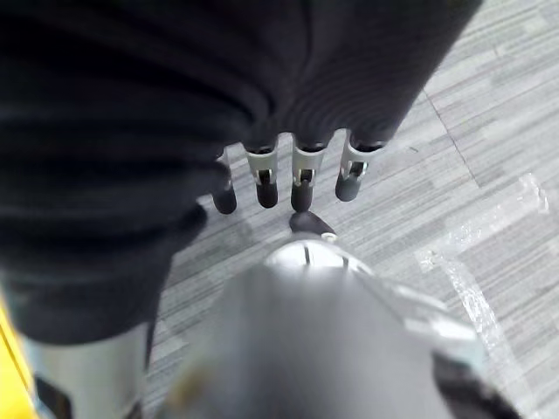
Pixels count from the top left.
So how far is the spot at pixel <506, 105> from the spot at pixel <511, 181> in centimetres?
18.4 centimetres
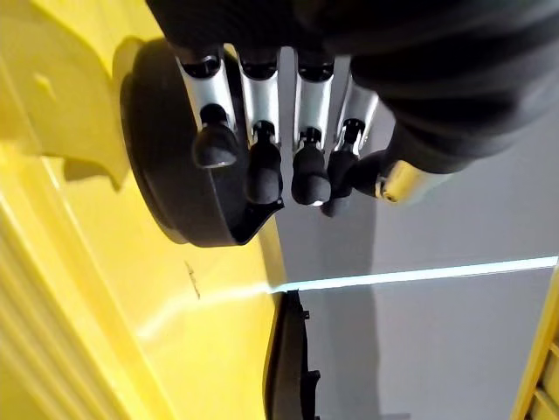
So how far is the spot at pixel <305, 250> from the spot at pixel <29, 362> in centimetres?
72.8 centimetres
